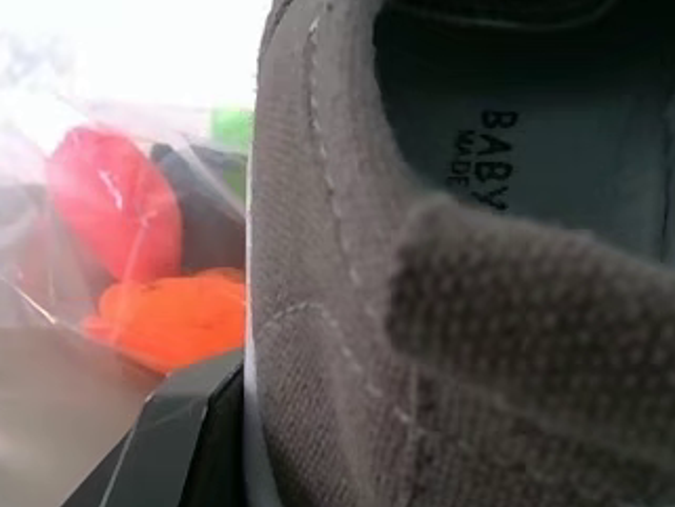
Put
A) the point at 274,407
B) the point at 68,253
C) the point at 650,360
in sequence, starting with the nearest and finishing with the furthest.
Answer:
the point at 650,360 < the point at 274,407 < the point at 68,253

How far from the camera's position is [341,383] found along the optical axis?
61 mm

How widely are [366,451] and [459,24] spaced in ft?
0.150

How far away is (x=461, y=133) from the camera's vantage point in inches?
3.61

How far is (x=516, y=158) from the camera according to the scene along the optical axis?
0.305 feet

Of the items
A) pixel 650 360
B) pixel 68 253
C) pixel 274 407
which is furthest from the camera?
pixel 68 253

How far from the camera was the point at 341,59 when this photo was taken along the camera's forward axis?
68 mm

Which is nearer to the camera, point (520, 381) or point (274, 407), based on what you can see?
point (520, 381)

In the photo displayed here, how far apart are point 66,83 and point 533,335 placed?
0.362 m

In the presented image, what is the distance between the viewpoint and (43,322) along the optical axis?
36.3 cm

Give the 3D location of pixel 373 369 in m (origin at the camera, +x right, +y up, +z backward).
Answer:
(0.002, -0.008, -0.057)

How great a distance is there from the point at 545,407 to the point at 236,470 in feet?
0.128

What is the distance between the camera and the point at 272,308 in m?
0.072

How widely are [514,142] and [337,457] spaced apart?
0.145 feet

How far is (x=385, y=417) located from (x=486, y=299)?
11 mm

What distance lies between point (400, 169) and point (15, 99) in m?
0.337

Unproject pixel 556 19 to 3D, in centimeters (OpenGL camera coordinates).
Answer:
(2.2, 2.3, -8.3)

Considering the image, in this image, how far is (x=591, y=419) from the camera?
5.2 centimetres

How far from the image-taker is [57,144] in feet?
1.203

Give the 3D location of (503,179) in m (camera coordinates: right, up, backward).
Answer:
(0.019, 0.008, -0.094)

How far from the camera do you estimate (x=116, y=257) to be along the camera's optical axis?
1.168ft

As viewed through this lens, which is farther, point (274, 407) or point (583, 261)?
point (274, 407)
